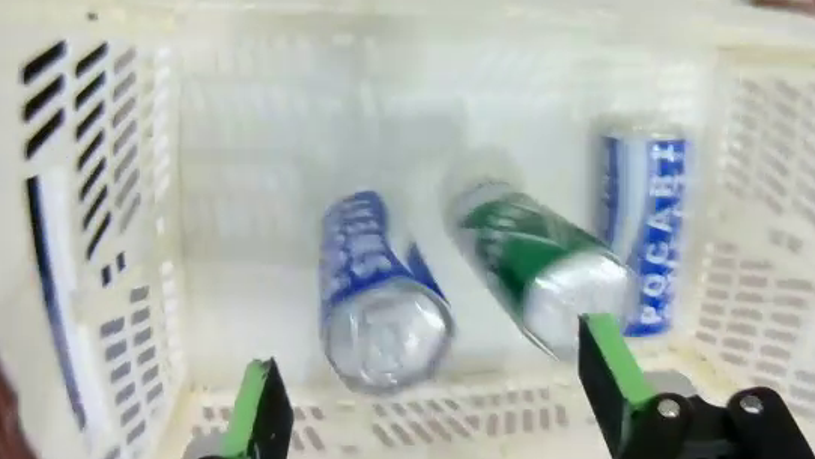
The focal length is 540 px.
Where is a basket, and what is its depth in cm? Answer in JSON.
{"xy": [148, 54], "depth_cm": 25.3}
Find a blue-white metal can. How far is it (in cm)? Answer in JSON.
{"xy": [384, 312], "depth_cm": 18.8}
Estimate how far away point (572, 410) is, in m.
0.316
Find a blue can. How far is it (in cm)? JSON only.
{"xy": [645, 154], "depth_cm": 29.4}
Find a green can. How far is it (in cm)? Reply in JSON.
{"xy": [551, 274], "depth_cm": 20.4}
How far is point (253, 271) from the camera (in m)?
0.321
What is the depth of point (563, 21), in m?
0.313
